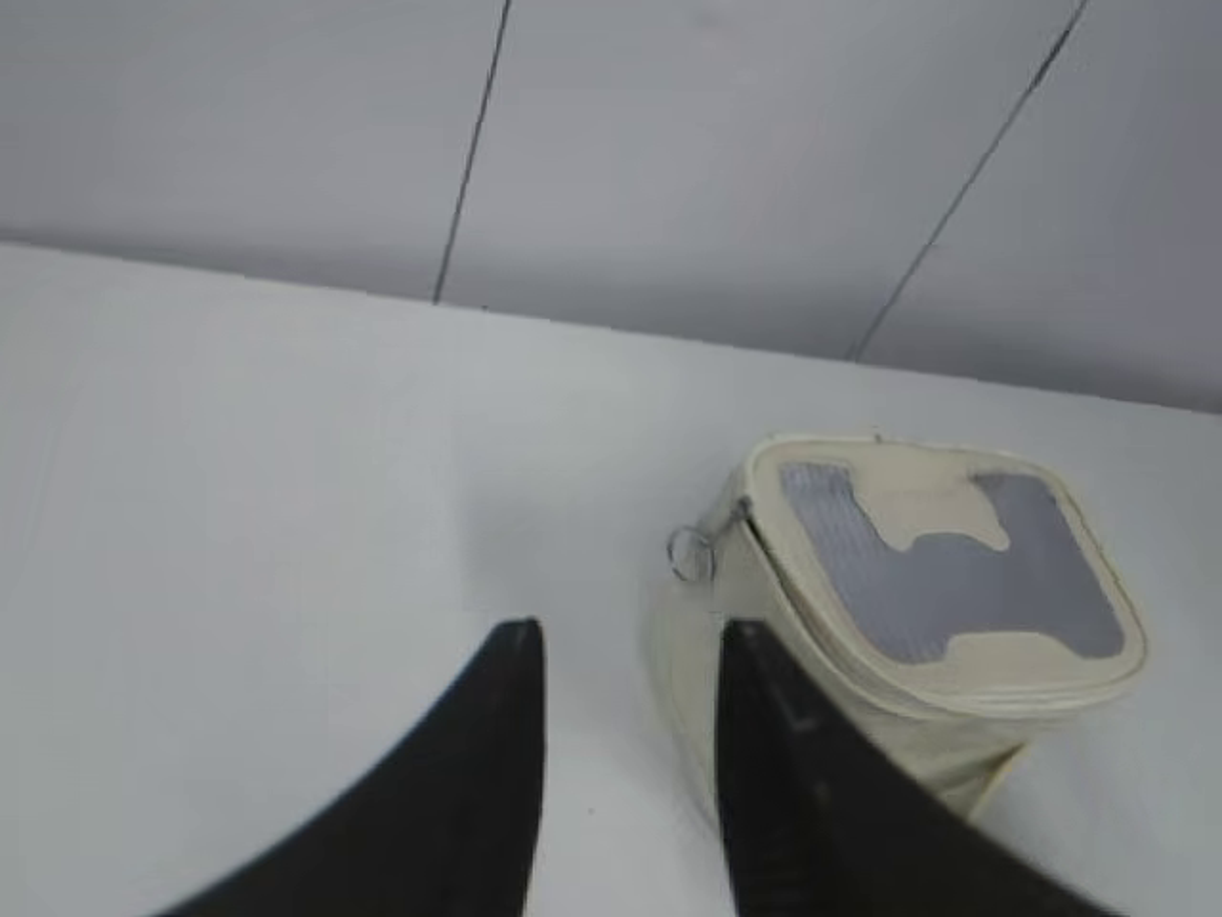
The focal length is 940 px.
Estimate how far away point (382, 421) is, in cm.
57.2
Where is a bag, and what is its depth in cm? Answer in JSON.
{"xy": [940, 583], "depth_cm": 40.5}
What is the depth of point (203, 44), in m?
0.56
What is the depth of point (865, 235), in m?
0.75
